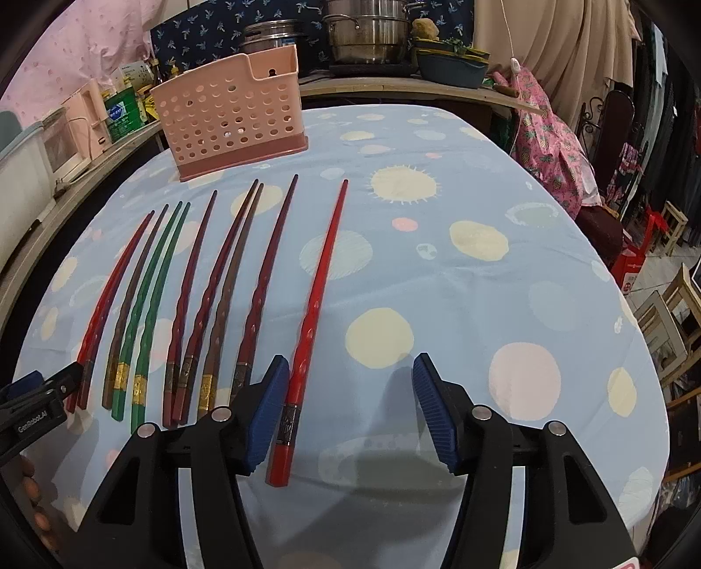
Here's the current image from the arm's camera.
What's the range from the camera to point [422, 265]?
16.8 centimeters
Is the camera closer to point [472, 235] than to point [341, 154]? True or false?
true
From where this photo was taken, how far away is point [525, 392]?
11.2 centimeters
